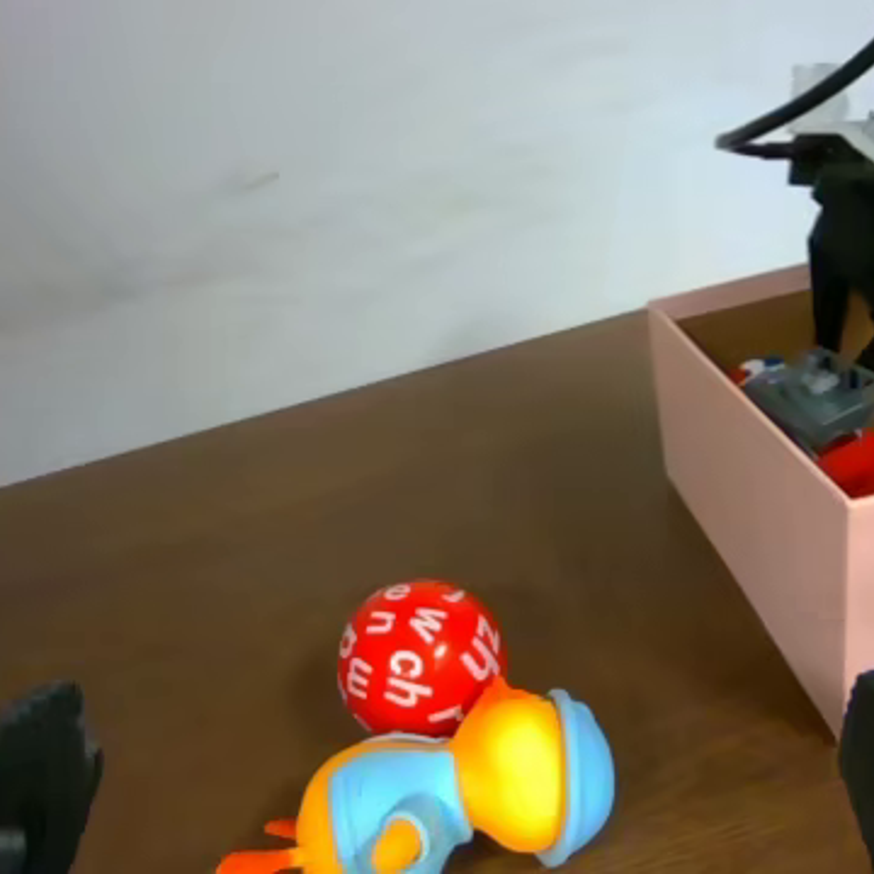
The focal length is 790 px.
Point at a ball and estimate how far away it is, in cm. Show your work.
Pixel: (421, 656)
Opposite edges: (362, 722), (468, 595)
Size in the image = √((468 - 362)² + (722 - 595)²) = 165 px
True size ≈ 6.1 cm
Distance = focal length · true size / size in the image = 790 · 6.1 / 165 = 29.2 cm
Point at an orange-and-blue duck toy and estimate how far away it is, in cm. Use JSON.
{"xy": [513, 780], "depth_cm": 24.6}
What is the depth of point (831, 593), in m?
0.24
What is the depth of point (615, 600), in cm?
36.2
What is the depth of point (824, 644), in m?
0.26
